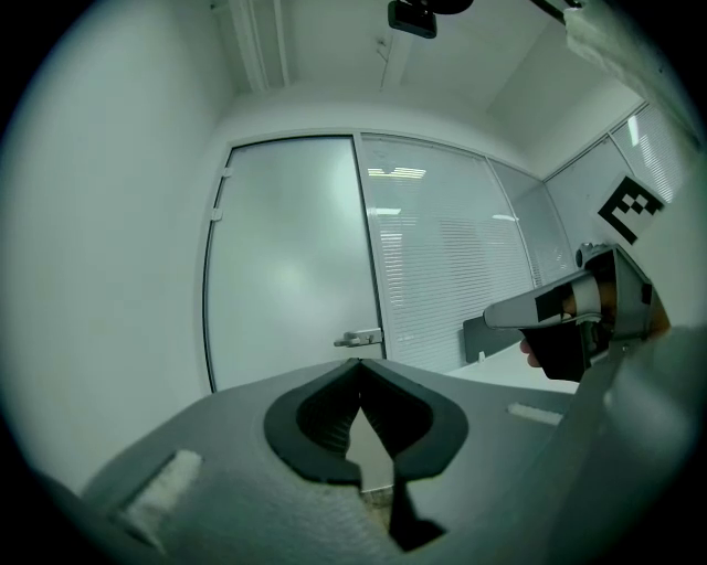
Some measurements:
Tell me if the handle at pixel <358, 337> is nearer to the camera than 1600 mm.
Yes
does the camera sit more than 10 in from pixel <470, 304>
Yes
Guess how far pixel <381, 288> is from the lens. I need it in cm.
~76.4 cm
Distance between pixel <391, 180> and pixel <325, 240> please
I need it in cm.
~55.5 cm
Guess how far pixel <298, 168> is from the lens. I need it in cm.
~86.2 cm
